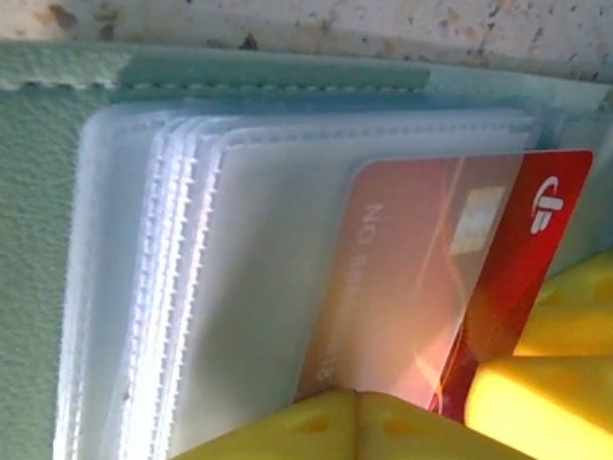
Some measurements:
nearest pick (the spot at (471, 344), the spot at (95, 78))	spot at (95, 78)
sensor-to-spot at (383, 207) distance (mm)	79
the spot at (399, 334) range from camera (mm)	94
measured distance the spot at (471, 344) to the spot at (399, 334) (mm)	21
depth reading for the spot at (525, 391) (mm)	101
